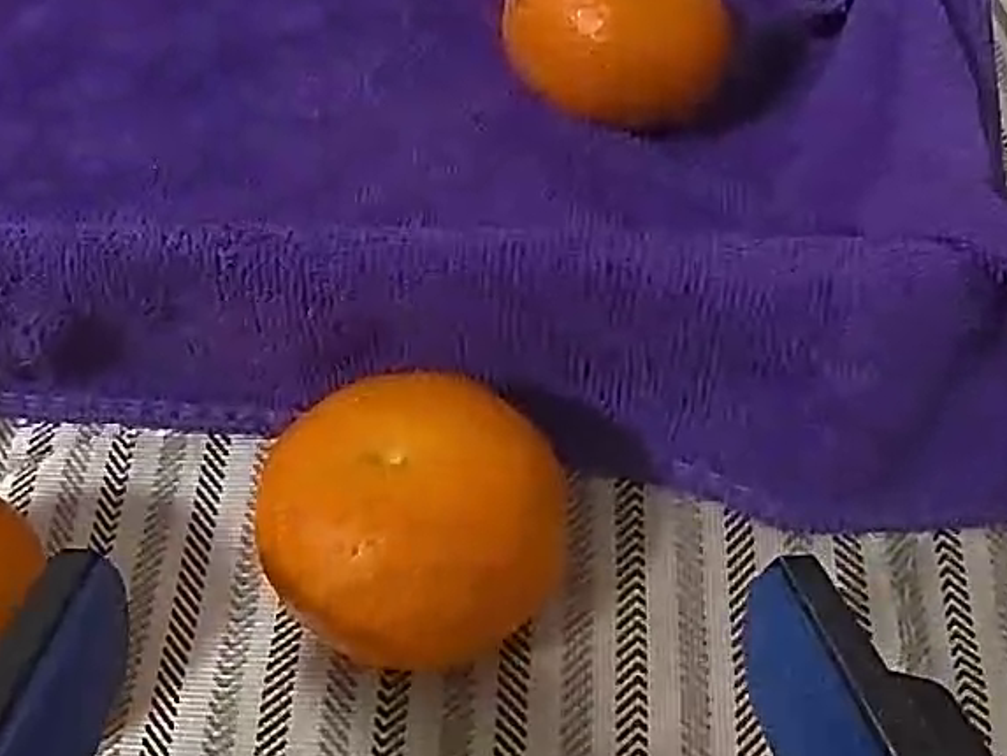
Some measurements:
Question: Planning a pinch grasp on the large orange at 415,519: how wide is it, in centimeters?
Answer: Probably around 3.9 cm.

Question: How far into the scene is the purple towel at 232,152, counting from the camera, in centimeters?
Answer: Its depth is about 20.7 cm.

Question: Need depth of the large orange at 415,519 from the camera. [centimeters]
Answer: Somewhere near 12.7 cm.

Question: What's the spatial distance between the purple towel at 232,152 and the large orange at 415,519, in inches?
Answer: I'd say 4.1 in.

